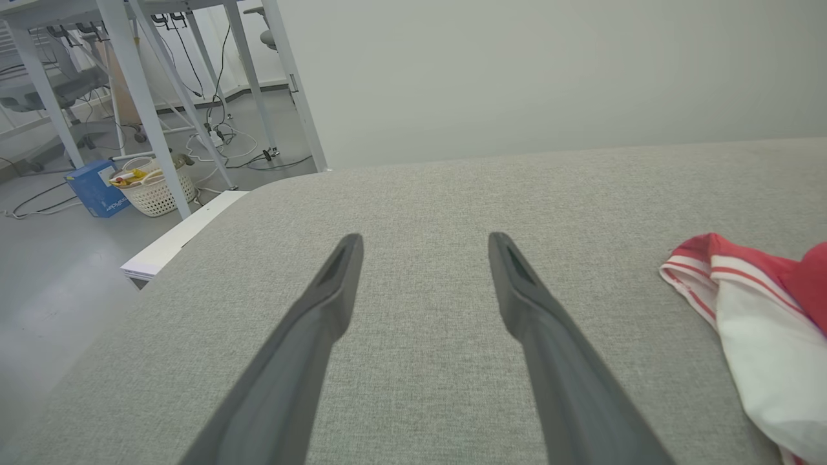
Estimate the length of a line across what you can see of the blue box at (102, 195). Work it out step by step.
Real size ≈ 22.8 cm
Edges: (86, 164), (112, 214)
Size in pixels = √((112 − 86)² + (214 − 164)²) = 56 px
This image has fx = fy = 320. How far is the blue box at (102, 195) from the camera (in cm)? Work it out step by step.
Distance from the camera = focal length × real size / size in pixels = 320 × 22.8 / 56 = 130.3 cm
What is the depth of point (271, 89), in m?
2.839
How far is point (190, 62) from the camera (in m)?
2.164
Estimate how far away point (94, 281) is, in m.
1.008
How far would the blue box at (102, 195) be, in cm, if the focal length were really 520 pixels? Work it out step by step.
Distance from the camera = focal length × real size / size in pixels = 520 × 22.8 / 56 = 211.7 cm
